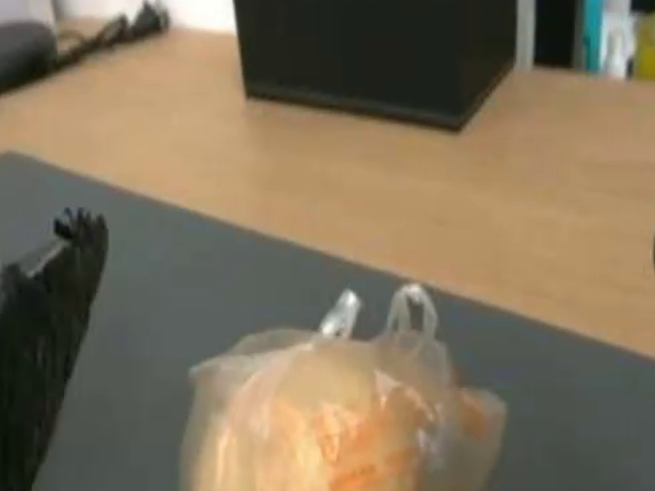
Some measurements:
Estimate depth: point (578, 200). In millimeters, please. 376 millimetres
Of the two, point (294, 359) and point (0, 487), which is closest to the camera? point (0, 487)
At what distance from the camera does point (106, 394) appear, in millimeters? 306 millimetres
What's the depth of point (111, 213) in this frame, in millimeters? 437 millimetres
Give me the depth of point (2, 293). In millimeters, please. 91 millimetres
What's the camera depth reading for point (604, 228), in millimeters? 352 millimetres
Please estimate how far point (0, 487) lies from point (578, 200). In millimeters, please. 349 millimetres
